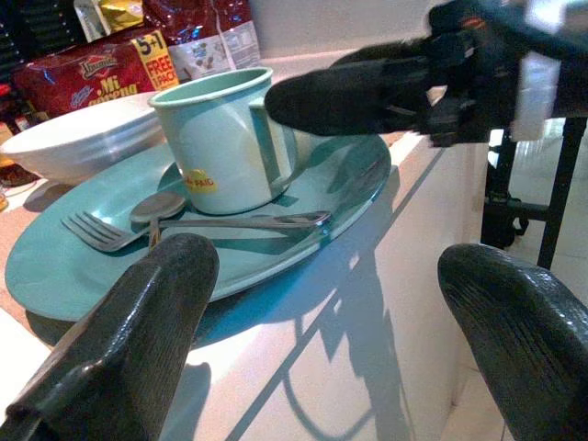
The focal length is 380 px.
Q1. Could you check which is nearer to the camera, the spot at (505, 277) or the spot at (407, 105)?
A1. the spot at (505, 277)

Q2. What's the camera's distance to the fork seen at (111, 241)?
A2. 0.245 meters

Q3. Distance of the spot at (525, 93) from the lens?
A3. 0.142 meters

